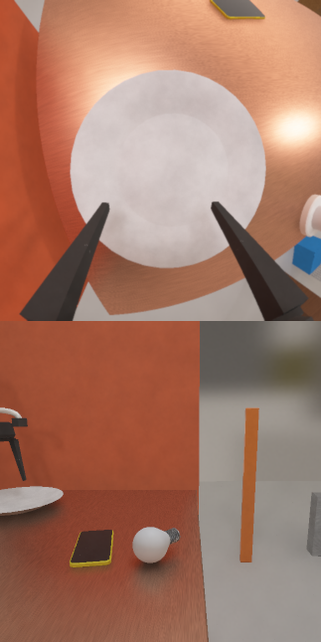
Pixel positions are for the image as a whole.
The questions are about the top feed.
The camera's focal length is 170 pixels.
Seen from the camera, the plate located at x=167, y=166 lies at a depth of 20.6 centimetres.
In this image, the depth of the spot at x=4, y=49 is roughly 17.2 centimetres.
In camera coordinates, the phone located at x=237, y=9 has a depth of 22.4 centimetres.
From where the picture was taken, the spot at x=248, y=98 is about 22.6 centimetres away.
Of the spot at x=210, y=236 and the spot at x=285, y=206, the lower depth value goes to the spot at x=210, y=236.
